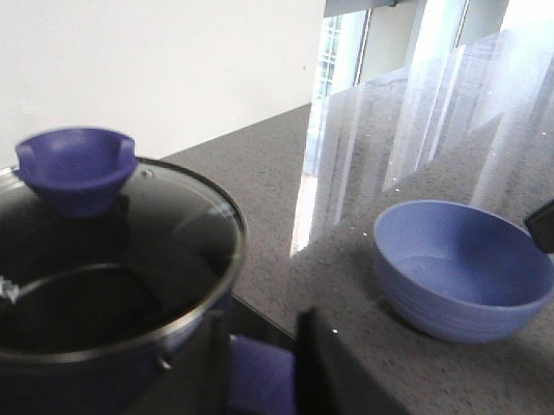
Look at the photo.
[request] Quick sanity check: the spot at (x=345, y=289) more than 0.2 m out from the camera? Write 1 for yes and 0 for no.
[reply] 1
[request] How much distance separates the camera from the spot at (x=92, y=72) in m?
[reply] approx. 0.519 m
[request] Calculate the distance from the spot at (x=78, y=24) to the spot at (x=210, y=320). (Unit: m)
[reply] approx. 0.461 m
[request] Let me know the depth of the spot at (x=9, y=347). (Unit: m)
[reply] approx. 0.213 m
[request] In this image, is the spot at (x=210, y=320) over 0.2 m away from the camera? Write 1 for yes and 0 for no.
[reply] 0
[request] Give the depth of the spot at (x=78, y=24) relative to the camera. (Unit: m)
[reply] approx. 0.488 m
